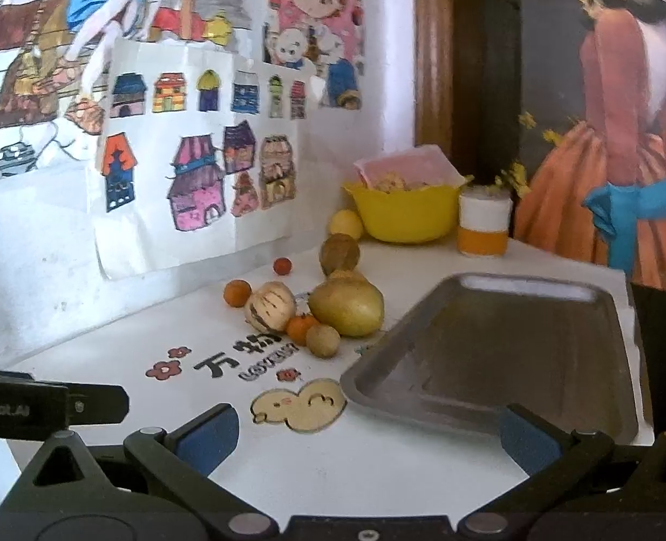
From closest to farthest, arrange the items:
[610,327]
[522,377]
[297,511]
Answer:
[297,511], [522,377], [610,327]

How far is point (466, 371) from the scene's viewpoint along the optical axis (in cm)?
29.5

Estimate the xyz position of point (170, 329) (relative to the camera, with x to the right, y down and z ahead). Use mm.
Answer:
(-164, 56, 380)

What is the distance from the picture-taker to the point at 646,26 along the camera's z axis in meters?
0.553

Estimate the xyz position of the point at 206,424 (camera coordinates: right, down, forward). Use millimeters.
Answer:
(-36, 41, 102)

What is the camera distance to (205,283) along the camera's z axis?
499 mm

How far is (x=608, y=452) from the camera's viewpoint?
0.063 m

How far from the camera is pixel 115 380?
0.288m

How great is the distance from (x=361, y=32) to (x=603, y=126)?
21.30 inches

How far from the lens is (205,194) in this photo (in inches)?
18.26

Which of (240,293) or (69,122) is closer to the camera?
(69,122)

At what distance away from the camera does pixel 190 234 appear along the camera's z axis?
457 millimetres

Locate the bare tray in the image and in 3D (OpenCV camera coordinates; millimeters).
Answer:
(516,353), at (155, 69, 313)

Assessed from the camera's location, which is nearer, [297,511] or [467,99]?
[297,511]

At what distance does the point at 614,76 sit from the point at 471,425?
0.851 metres

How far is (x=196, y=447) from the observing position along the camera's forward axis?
3.72 inches

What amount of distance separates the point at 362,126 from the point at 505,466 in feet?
2.155

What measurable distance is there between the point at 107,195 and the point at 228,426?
0.351 metres
